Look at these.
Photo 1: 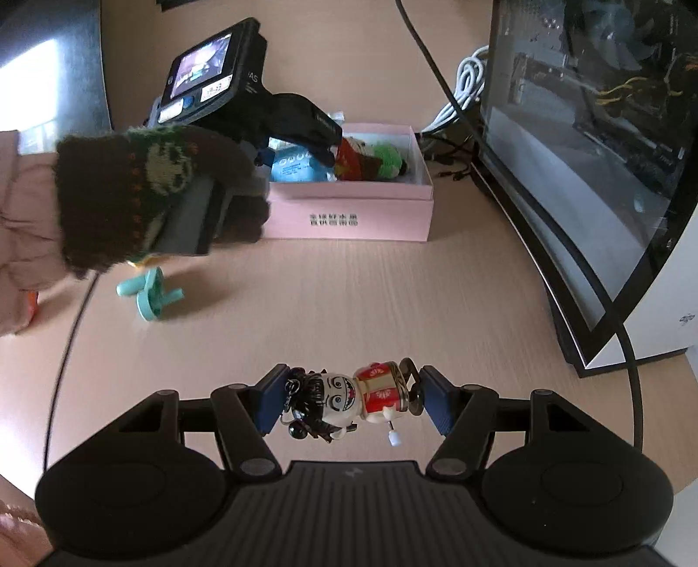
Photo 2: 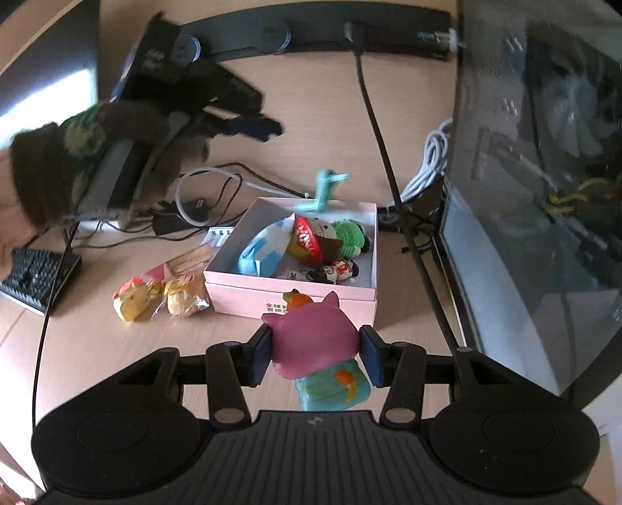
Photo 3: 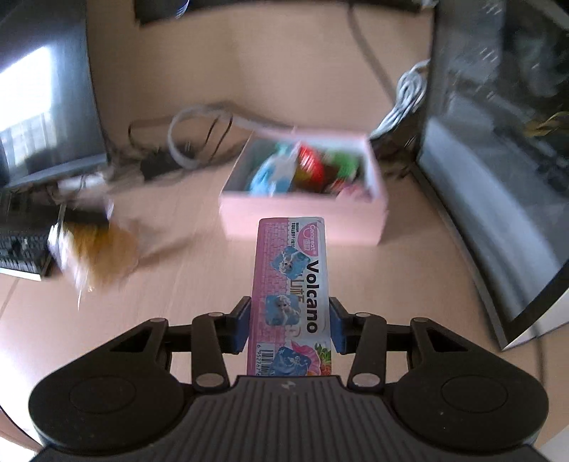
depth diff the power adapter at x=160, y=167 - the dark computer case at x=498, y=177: 22.9 cm
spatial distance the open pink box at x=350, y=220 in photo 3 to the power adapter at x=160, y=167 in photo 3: 36.7 cm
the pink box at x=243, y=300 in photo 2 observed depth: 33.7 cm
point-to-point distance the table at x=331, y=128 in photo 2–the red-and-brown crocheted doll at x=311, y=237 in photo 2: 19.2 cm
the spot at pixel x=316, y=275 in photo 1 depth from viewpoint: 31.3 cm
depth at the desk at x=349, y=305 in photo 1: 28.7 cm
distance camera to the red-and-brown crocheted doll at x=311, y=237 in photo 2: 37.9 cm
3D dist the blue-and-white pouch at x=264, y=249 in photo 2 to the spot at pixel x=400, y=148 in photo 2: 27.6 cm
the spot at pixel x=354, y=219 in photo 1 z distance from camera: 32.1 cm
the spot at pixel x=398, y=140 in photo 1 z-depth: 43.4 cm
